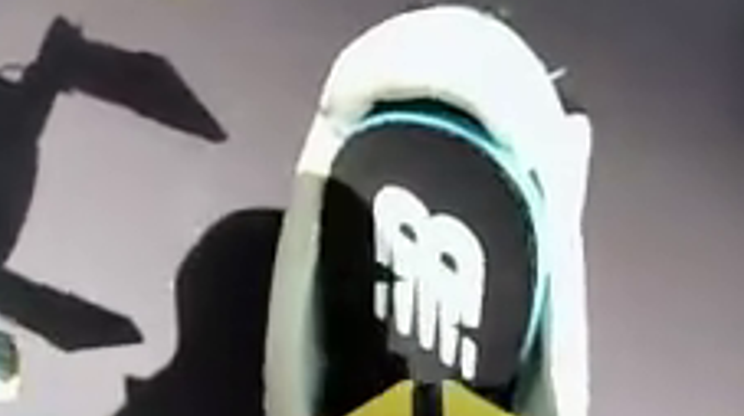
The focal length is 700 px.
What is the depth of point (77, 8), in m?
0.270
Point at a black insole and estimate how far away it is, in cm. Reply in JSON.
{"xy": [424, 221], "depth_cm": 16.4}
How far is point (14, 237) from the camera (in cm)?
25.9
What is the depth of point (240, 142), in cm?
25.8
